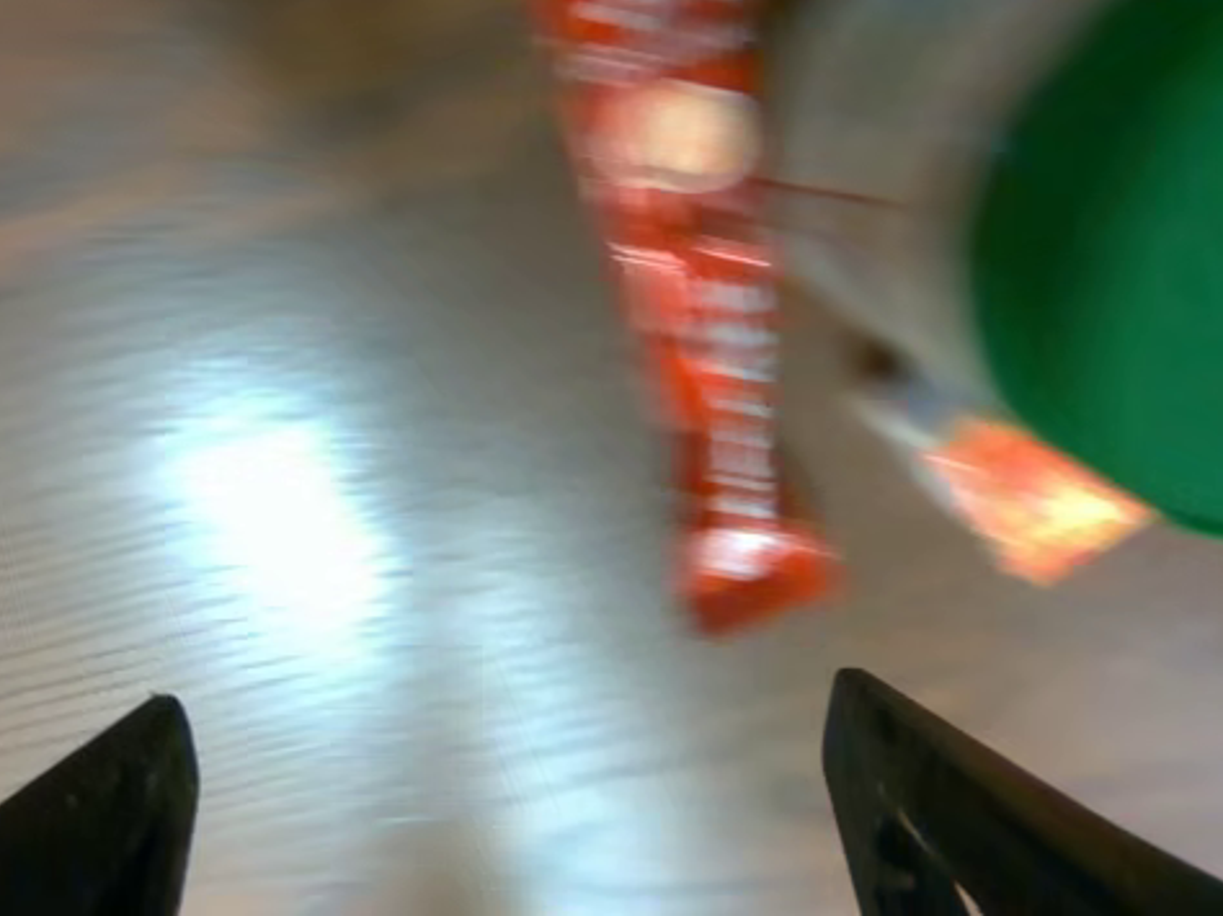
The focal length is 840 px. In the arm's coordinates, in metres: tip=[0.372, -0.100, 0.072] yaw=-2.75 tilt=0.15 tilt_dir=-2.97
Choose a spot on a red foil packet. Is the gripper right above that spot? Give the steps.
Red foil packet: at (630, 63)
Where the gripper would land: (427, 437)
Error right in the picture: about 0.034 m
Error up in the picture: about 0.069 m
Picture right, in the arm's axes = (cos(yaw), sin(yaw)) = (cos(-2.75), sin(-2.75)) = (-0.924, -0.382)
Picture up, in the arm's axes = (-sin(yaw), cos(yaw)) = (0.382, -0.924)
Move = error right * picture right + error up * picture up = 0.034 * (-0.924, -0.382) + 0.069 * (0.382, -0.924) = (-0.005, -0.077) m
New position = tip + move = (0.372, -0.100) + (-0.005, -0.077) = (0.367, -0.177) m
Length of the move = sqrt((-0.005)^2 + (-0.077)^2) = 0.077 m
Lined up (within 0.02 m)? 0.077 >= 0.02, so no
